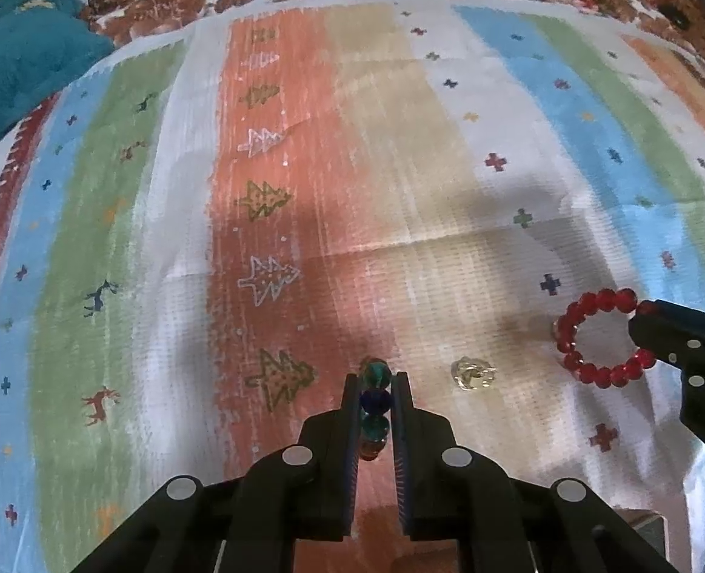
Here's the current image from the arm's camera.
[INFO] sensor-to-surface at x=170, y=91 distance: 341 millimeters
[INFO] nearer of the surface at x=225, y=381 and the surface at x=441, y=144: The surface at x=225, y=381
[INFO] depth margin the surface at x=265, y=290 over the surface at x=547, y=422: 43 millimeters
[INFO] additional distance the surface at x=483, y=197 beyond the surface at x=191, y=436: 70 millimeters
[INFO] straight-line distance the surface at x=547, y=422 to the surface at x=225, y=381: 199 millimeters
